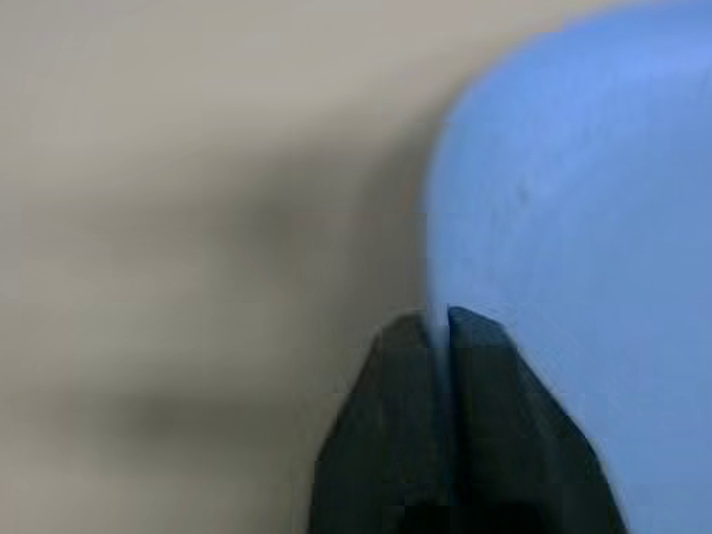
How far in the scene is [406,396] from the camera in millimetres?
70

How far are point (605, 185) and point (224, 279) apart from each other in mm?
90

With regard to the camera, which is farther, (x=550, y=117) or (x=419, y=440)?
(x=550, y=117)

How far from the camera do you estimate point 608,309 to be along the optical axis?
11.3 centimetres

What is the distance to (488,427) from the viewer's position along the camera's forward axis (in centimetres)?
6.6

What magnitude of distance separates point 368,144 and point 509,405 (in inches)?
3.39

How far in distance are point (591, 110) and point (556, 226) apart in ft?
0.108

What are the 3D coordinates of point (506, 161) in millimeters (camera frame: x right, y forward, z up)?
(34, 127, 24)

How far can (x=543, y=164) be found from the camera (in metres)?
0.129

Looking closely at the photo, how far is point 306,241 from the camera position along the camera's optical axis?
0.127 m

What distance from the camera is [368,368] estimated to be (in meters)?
0.075

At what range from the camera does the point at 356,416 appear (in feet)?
0.226

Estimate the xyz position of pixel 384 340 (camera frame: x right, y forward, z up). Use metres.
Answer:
(0.004, 0.080, -0.011)

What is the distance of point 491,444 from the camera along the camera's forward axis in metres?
0.064

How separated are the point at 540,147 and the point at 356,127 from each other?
0.046 metres

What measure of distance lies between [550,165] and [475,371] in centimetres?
7.3

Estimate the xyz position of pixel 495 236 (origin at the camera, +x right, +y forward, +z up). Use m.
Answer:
(0.030, 0.121, 0.007)

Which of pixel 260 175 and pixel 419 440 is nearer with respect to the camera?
pixel 419 440

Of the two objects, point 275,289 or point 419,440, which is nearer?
point 419,440

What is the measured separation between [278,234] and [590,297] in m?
0.070

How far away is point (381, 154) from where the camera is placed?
135 mm
